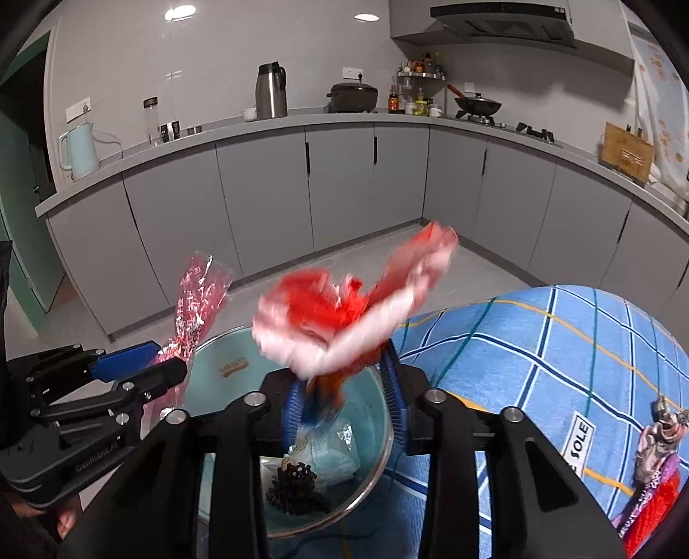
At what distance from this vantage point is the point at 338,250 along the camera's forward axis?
59.93 inches

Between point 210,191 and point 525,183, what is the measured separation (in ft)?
4.79

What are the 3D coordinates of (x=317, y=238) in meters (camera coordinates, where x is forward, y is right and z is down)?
(1.376, -0.121, -0.231)

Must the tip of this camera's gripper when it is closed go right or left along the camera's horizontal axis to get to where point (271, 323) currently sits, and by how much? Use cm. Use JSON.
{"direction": "left", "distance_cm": 2.9}

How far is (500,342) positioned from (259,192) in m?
1.07

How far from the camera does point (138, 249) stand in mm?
852

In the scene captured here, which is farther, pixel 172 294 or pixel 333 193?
pixel 333 193

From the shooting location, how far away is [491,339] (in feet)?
0.76

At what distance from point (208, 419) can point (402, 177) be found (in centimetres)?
161.5

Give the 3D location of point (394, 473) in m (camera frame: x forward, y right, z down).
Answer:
(0.153, 0.039, 0.139)

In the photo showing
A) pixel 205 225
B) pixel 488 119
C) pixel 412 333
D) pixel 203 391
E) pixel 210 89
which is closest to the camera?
pixel 203 391

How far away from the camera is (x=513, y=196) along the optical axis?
1.12 meters

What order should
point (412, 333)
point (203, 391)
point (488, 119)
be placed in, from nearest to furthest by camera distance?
point (203, 391) < point (412, 333) < point (488, 119)

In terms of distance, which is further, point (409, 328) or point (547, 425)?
point (409, 328)

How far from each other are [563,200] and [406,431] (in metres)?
1.39

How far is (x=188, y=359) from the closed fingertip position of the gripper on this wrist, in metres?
0.11

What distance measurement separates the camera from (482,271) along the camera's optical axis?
1370 millimetres

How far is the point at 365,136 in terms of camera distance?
1194 mm

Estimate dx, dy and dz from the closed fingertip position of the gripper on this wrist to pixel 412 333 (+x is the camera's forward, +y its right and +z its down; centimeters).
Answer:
(26.2, 10.9, 4.3)

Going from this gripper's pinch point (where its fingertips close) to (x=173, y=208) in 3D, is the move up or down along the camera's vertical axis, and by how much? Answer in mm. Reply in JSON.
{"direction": "up", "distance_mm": 327}

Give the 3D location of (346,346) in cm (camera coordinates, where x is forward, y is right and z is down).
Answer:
(9.5, 0.2, 2.3)

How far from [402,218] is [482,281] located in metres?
0.66

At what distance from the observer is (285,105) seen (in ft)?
3.06

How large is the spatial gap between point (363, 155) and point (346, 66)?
87.7 cm

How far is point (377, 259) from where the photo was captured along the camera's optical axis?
1.49 metres

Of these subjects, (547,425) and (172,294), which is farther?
(172,294)

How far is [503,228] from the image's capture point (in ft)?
4.14
